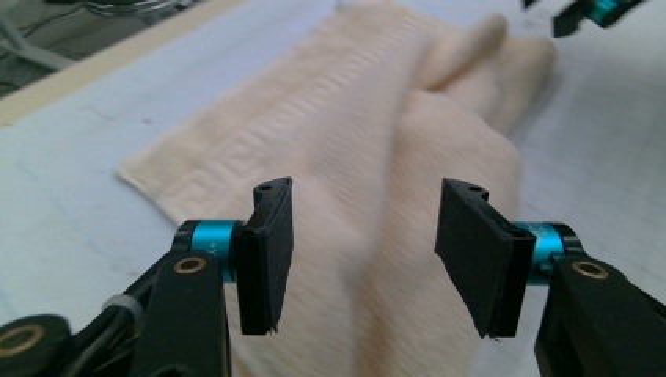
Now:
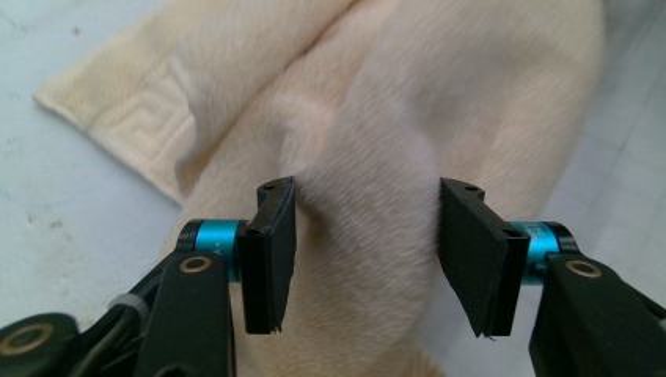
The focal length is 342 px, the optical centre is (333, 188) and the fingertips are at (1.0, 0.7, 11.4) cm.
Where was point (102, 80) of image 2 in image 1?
[167, 160]
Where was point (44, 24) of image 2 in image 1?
[124, 115]
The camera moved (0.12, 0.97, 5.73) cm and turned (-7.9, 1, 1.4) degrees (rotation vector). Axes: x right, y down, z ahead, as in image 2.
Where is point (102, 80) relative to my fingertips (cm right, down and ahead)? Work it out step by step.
In image 1: (167, 160)
Lens distortion: small
Corrected for the turn = (167, 160) rotated by (7.9, -1, -1.4) degrees = (155, 116)
Shift in x = 155 - 102 = 53 px
Pixels from centre = 155 - 333 = -178 px
Depth = (focal length · move right - pixels from centre · move ahead) / shift = (342 · 0.12 - (-178) · 5.73) / 53 = (41.04 - (-1019.94)) / 53 = 1060.98 / 53 = 20.0 cm
Right of the camera = (x - centre x) · depth / focal length = (102 - 333) · 20.0 / 342 = -13.5 cm
Down from the camera = (y - centre y) · depth / focal length = (80 - 188) · 20.0 / 342 = -6.3 cm
Offset = (right, down, depth) - fingertips = (-13.5, -6.3, 20.0) - (1.0, 0.7, 11.4) = (-14.5, -7.0, 8.6) cm
Between the fingers? no
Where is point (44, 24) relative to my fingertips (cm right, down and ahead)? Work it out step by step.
In image 1: (124, 115)
Lens distortion: small
Corrected for the turn = (124, 115) rotated by (7.9, -1, -1.4) degrees = (105, 68)
Shift in x = 105 - 44 = 61 px
Pixels from centre = 105 - 333 = -228 px
Depth = (focal length · move right - pixels from centre · move ahead) / shift = (342 · 0.12 - (-228) · 5.73) / 61 = (41.04 - (-1306.44)) / 61 = 1347.48 / 61 = 22.1 cm
Right of the camera ≈ -18.8 cm
Down from the camera ≈ -10.7 cm
Offset = (right, down, depth) - fingertips = (-18.8, -10.7, 22.1) - (1.0, 0.7, 11.4) = (-19.8, -11.4, 10.7) cm
Between the fingers? no
